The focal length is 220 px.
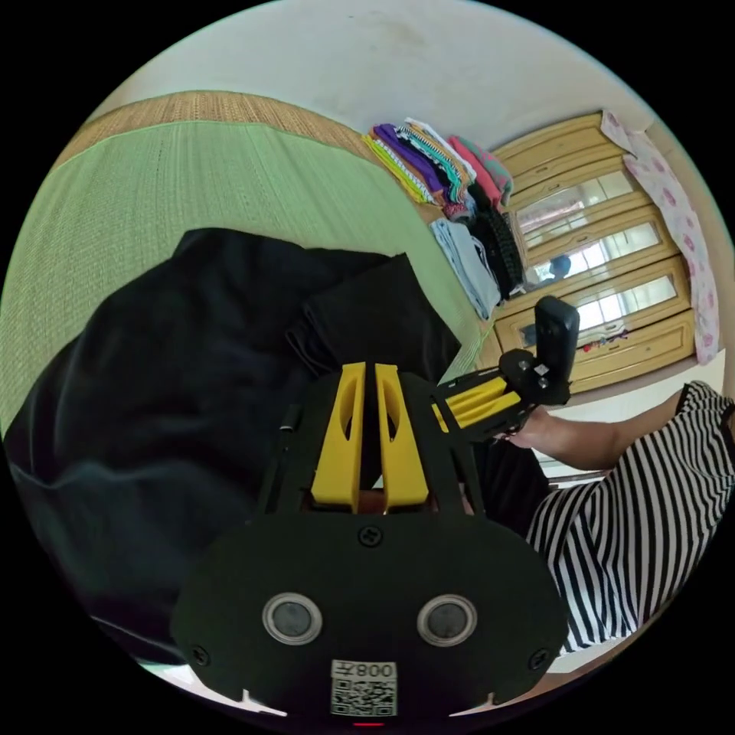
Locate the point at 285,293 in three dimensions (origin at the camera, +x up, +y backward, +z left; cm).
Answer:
(10.4, -25.2, 10.9)

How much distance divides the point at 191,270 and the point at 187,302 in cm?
4.0

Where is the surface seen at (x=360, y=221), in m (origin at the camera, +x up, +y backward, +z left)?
(0.343, -0.413, 0.024)

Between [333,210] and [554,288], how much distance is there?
5.646 feet

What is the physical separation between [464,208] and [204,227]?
1270 mm

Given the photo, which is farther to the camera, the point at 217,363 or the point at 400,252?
the point at 400,252

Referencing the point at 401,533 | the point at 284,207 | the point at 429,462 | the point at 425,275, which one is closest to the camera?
the point at 401,533

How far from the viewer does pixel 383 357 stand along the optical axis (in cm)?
32.1

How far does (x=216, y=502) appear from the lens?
0.149 meters

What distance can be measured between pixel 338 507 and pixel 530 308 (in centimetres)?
193.4

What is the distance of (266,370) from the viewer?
0.219 metres

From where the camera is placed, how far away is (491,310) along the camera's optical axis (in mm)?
877

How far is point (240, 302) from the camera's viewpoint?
211mm

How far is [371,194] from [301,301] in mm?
483

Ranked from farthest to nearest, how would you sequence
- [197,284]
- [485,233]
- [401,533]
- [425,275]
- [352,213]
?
1. [485,233]
2. [425,275]
3. [352,213]
4. [197,284]
5. [401,533]

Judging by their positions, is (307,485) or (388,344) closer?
(307,485)

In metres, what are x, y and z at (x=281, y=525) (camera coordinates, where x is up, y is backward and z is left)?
(-0.041, -0.048, 0.025)

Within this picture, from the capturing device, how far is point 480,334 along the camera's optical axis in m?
0.749

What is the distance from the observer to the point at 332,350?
26.4 cm

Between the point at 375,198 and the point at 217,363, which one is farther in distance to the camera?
the point at 375,198

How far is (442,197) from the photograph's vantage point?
788 mm

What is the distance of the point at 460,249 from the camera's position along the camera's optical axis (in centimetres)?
77.1

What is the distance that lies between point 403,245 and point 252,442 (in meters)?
0.574
